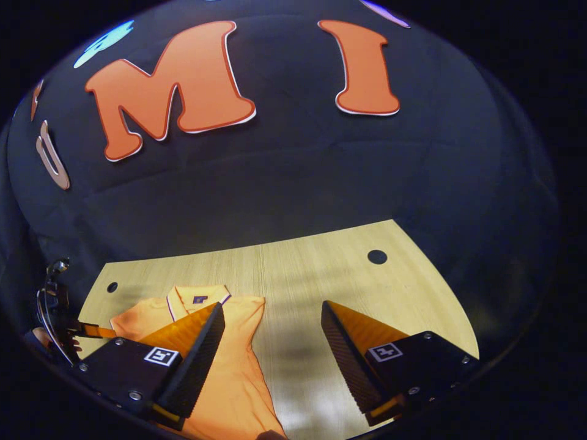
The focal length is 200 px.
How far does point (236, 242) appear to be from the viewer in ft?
1.769

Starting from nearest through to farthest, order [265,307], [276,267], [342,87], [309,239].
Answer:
1. [342,87]
2. [265,307]
3. [276,267]
4. [309,239]

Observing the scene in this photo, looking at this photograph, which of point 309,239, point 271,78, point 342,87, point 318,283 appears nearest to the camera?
point 271,78

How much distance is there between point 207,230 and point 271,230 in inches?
6.79

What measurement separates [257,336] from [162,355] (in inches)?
12.60

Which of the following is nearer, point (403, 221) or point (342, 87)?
point (342, 87)

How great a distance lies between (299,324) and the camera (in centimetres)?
33.7

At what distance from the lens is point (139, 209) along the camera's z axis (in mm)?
393

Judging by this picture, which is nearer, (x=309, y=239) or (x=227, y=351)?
(x=227, y=351)

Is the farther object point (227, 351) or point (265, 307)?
point (265, 307)

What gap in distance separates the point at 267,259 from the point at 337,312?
0.398m

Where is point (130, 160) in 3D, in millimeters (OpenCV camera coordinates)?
(-343, -153, 296)

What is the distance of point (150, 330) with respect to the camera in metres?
0.286

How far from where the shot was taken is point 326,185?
459mm

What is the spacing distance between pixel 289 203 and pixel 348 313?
1.243 feet

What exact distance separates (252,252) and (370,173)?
0.395 m

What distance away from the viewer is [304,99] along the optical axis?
1.006 ft

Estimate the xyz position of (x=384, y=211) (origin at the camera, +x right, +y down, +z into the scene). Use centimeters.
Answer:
(28.1, -3.2, 56.1)

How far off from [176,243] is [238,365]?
419 mm

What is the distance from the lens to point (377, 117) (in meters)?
0.350

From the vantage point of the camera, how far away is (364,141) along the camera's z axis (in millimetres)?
390

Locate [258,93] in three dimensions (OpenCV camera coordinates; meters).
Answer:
(-0.052, -0.260, 0.283)

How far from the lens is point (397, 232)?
548 millimetres
